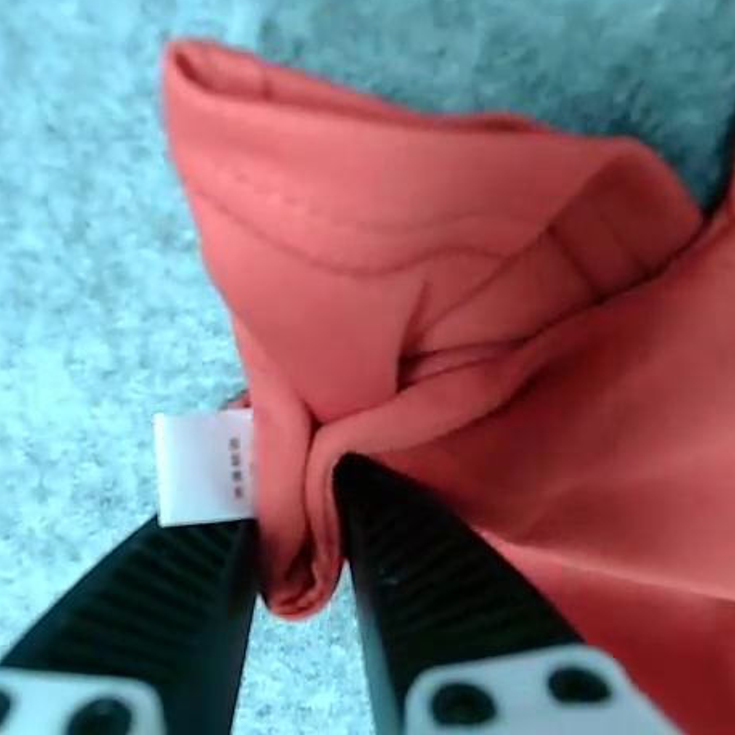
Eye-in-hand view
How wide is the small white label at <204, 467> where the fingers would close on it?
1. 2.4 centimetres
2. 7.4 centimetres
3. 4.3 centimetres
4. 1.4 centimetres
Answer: 4.
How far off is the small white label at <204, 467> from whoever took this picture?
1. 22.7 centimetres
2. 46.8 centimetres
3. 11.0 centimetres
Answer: 3.
